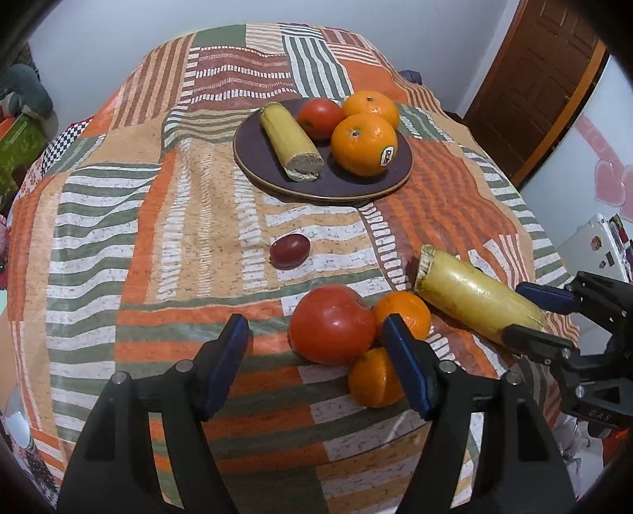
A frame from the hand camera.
dark grape (x, y) = x=288, y=248
dark plate visible = Yep
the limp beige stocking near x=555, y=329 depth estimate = Not in view
red tomato pixel = x=331, y=322
